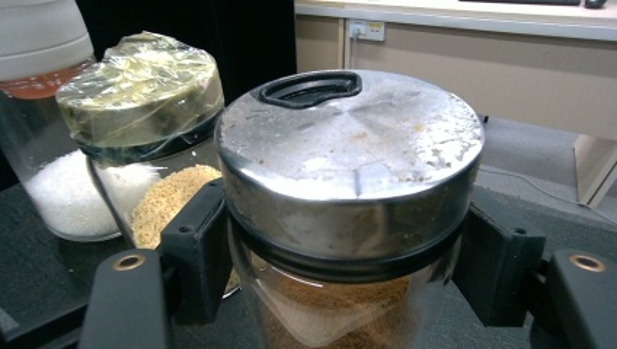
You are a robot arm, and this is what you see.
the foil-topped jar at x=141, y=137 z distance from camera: 102 mm
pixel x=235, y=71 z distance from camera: 1259 mm
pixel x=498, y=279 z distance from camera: 69 mm
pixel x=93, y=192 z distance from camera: 172 mm
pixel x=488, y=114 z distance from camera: 1382 mm
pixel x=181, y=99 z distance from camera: 103 mm
